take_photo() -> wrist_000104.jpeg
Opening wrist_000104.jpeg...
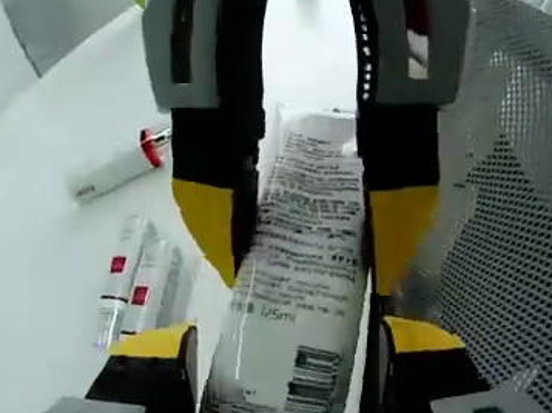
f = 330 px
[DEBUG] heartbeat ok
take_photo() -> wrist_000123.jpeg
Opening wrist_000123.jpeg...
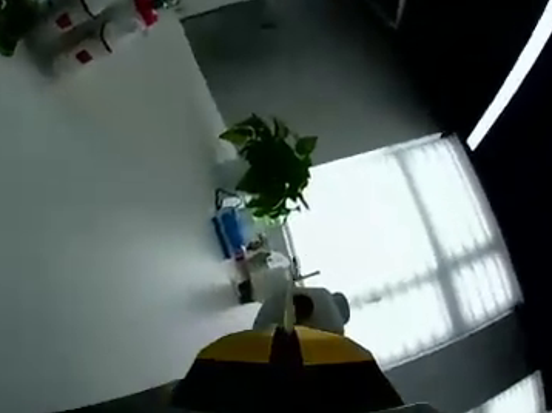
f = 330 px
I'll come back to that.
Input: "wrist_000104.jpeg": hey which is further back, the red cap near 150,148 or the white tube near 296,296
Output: The red cap.
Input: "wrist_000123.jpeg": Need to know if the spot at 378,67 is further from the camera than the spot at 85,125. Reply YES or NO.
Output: YES.
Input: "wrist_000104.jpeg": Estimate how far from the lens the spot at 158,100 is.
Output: 8.9 centimetres.
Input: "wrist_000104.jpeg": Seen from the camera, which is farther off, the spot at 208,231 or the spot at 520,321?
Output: The spot at 520,321.
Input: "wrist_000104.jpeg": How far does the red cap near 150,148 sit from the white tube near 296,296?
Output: 28.9 centimetres.
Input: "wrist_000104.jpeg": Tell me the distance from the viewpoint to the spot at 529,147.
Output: 13.3 centimetres.
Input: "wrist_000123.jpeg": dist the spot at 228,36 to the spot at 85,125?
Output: 324.7 centimetres.
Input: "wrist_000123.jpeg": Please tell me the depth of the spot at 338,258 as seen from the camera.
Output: 244.5 centimetres.
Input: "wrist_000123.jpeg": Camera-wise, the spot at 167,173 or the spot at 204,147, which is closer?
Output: The spot at 167,173.
